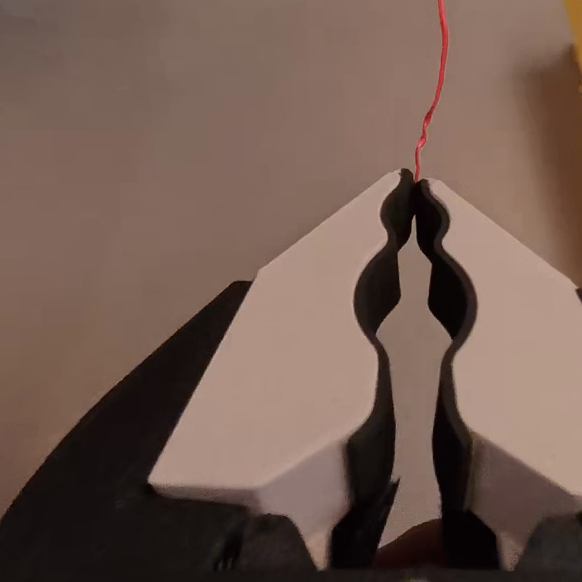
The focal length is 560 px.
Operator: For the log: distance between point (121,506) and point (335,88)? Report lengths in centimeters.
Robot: 23.3 cm
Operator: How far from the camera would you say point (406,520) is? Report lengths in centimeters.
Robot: 20.9 cm
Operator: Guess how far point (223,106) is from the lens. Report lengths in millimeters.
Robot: 262 mm
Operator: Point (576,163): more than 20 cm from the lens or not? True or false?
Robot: true
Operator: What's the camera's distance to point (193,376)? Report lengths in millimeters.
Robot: 84 mm
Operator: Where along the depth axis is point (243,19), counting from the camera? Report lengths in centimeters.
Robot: 27.7 cm
